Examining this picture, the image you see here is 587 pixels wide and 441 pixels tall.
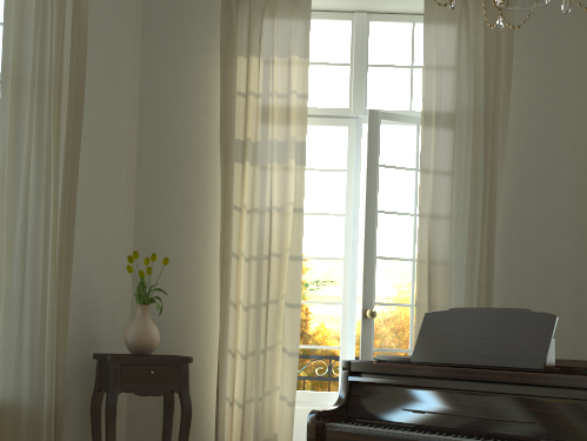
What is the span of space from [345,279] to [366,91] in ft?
4.07

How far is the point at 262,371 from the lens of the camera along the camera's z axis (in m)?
6.26

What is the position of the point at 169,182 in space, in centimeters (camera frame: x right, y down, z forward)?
(-77, -23, 652)

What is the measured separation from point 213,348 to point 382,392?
5.34 feet

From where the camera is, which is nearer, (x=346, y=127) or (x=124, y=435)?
(x=124, y=435)

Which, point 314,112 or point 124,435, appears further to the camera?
point 314,112

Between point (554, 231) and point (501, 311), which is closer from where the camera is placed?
point (501, 311)

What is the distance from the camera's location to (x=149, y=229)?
255 inches

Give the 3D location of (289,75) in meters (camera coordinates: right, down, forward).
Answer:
(-0.02, -0.88, 6.45)

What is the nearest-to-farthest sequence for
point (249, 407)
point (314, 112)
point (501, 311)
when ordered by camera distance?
point (501, 311), point (249, 407), point (314, 112)

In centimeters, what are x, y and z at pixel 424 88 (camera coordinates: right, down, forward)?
(79, -80, 647)

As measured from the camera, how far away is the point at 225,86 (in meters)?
6.41

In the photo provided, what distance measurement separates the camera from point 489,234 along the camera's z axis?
6.35 metres

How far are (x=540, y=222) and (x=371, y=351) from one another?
1326 millimetres

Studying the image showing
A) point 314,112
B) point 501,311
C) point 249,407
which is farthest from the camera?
point 314,112

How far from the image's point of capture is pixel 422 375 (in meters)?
4.93

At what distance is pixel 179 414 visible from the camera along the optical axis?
6.38 metres

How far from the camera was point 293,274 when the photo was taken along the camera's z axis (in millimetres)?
6315

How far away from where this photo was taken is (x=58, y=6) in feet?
19.5

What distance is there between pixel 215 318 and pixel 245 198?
0.77 meters

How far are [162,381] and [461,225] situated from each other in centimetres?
204

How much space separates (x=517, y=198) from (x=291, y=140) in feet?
4.79

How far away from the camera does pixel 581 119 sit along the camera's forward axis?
6.67 metres
